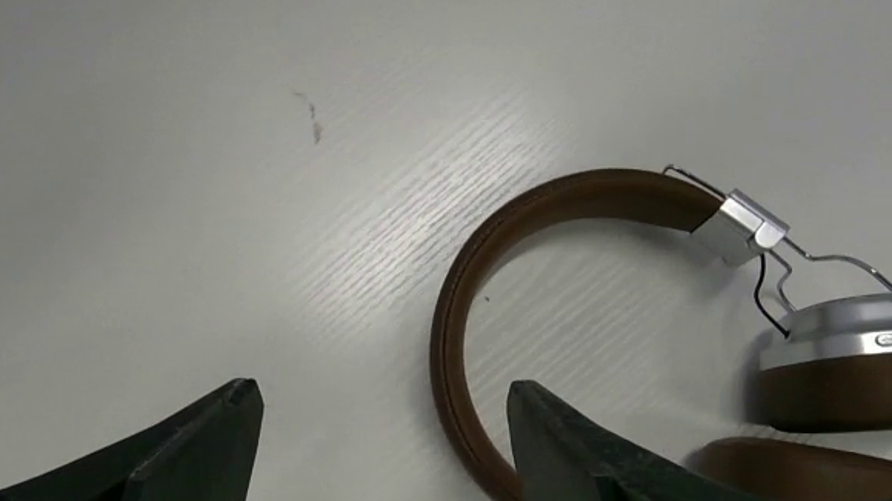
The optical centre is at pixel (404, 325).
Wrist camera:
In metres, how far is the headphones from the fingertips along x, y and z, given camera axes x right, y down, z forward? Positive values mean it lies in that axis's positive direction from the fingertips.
0.152, -0.003, 0.058
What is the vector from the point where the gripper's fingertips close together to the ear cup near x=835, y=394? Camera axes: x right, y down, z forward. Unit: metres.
0.154, 0.007, 0.054
